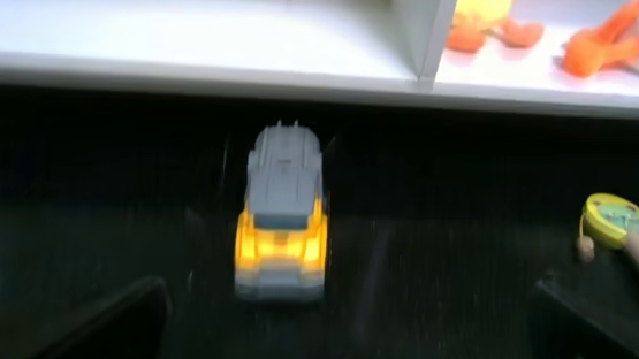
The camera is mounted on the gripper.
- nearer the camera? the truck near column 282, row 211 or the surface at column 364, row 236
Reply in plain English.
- In the comparison between the truck near column 282, row 211 and the surface at column 364, row 236, the closer to the camera is the truck near column 282, row 211.
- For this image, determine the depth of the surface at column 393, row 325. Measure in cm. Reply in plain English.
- The camera is separated from the surface at column 393, row 325 by 23.7 cm.
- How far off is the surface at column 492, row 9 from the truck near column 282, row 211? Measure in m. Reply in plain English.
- From the truck near column 282, row 211 to the surface at column 492, row 9 it is 0.263 m.
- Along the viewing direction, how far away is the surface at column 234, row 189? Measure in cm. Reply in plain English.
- The surface at column 234, row 189 sits 32.0 cm from the camera.
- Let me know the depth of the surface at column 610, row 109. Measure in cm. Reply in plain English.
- The z-distance from the camera to the surface at column 610, row 109 is 29.6 cm.
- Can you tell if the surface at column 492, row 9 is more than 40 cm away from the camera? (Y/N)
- N
